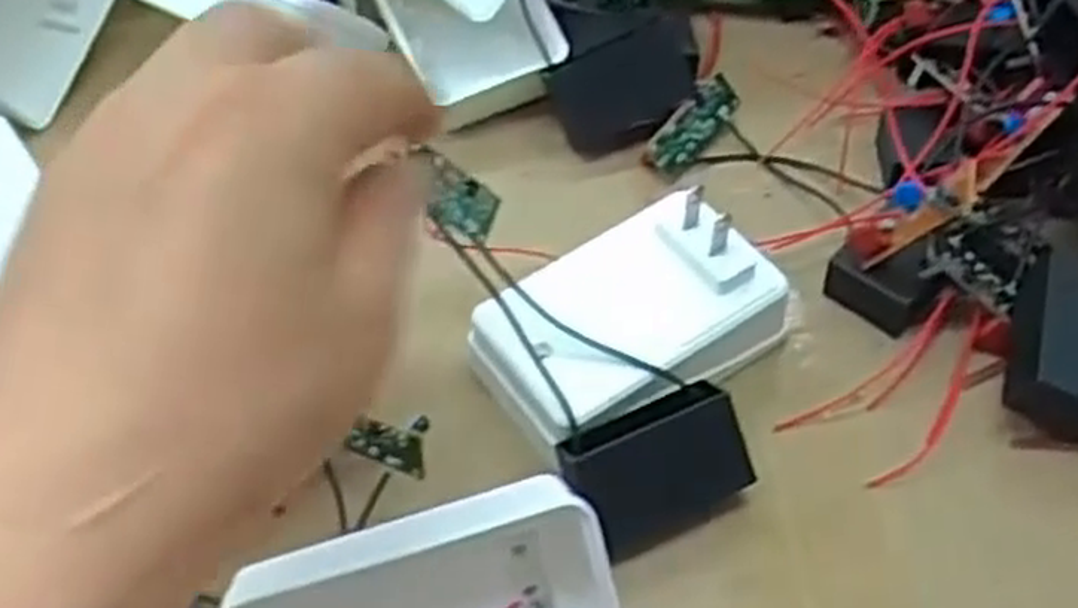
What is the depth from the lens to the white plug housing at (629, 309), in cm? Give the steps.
Edge pixels: (498, 403), (762, 252)
Physical span across the line of sight ≈ 9.1 cm
Apparent span = √((762 − 498)² + (403 − 252)²) = 304 px
Focal length ≈ 1140 px
Depth = focal length × physical span / apparent span = 1140 × 9.1 / 304 = 34.1 cm
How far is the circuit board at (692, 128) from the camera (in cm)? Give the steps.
Edge pixels: (727, 80), (653, 168)
Physical span across the line of sight ≈ 4.1 cm
Apparent span = √((727 − 653)² + (168 − 80)²) = 115 px
Depth = focal length × physical span / apparent span = 1140 × 4.1 / 115 = 40.6 cm
